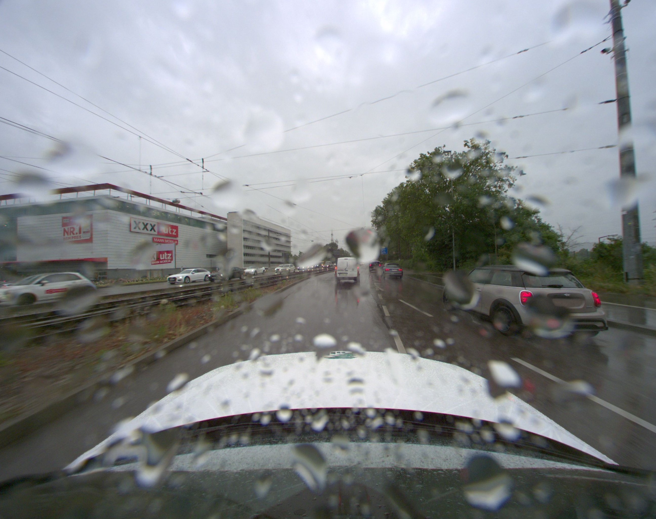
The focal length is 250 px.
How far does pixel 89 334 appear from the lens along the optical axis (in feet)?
21.3

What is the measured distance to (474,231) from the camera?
20.6m

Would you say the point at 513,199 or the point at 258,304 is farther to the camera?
the point at 513,199

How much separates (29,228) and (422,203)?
11605cm

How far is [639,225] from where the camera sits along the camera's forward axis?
368 inches

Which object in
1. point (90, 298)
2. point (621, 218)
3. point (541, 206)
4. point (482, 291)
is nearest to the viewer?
point (482, 291)

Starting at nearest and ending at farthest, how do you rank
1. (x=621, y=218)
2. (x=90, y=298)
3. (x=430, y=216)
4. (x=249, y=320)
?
(x=249, y=320), (x=621, y=218), (x=90, y=298), (x=430, y=216)

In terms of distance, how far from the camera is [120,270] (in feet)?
242

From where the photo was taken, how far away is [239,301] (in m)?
10.2

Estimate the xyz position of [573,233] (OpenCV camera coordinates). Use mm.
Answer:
(12536, -1273, 12772)

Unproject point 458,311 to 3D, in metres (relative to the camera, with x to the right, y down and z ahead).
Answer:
(3.44, 1.45, 6.72)

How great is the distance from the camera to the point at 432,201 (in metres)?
25.0

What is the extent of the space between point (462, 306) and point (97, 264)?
9590 cm

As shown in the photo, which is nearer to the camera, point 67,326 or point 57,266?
point 67,326

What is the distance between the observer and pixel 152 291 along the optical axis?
1570cm

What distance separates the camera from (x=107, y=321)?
8172mm

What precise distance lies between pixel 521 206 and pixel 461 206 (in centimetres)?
694

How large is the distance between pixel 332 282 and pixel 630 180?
14212mm

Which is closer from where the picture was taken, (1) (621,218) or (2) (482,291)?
(2) (482,291)

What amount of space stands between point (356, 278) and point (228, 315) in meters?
10.7

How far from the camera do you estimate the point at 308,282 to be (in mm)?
17928

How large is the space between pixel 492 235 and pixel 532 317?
21.0 m

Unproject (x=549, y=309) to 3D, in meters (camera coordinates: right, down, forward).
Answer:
(3.74, 0.87, 4.24)
